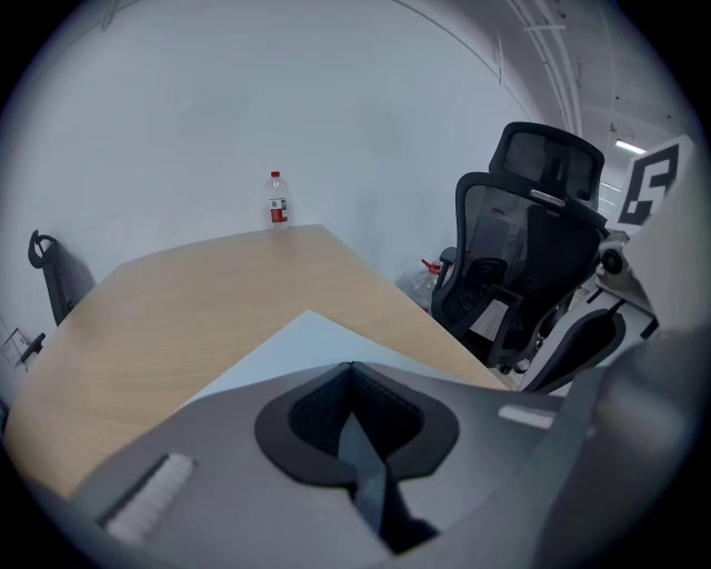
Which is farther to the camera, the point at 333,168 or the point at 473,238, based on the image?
the point at 333,168

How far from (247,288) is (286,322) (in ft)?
0.448

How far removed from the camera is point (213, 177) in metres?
0.462

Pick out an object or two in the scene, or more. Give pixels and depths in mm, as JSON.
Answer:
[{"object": "bottle", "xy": [276, 199], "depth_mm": 568}]

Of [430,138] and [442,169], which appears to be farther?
[442,169]

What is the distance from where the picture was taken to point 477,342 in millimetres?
562

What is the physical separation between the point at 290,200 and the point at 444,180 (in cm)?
94.7

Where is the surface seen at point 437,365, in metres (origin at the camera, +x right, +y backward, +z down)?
(0.098, -0.173, 0.098)

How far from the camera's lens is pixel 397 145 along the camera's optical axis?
687 millimetres

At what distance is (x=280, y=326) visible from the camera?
0.725 ft

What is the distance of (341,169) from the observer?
0.659m

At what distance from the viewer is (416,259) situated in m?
1.142

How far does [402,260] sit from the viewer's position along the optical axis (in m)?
1.090

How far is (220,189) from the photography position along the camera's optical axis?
1.629ft

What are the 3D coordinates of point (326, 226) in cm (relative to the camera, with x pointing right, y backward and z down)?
(-13.0, -76.6, -26.4)

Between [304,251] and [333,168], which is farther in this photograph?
[333,168]

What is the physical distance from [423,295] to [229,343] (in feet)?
3.425

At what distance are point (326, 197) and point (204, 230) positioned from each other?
0.539m
